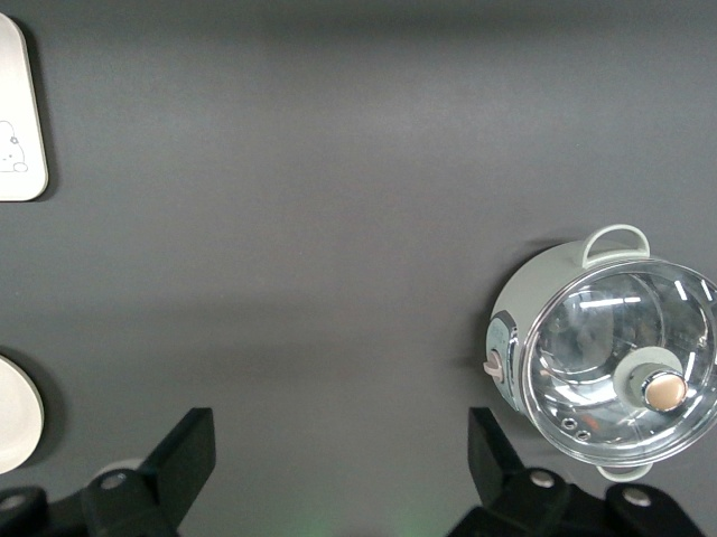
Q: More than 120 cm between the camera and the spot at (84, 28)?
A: no
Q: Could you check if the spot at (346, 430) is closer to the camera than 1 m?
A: yes
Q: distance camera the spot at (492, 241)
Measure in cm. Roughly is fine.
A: 57 cm.
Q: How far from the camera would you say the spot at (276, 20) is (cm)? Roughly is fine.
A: Around 52 cm.
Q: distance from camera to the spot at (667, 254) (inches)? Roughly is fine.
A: The spot at (667, 254) sits about 23 in away.
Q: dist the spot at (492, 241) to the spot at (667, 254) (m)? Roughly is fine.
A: Roughly 0.24 m in a straight line.
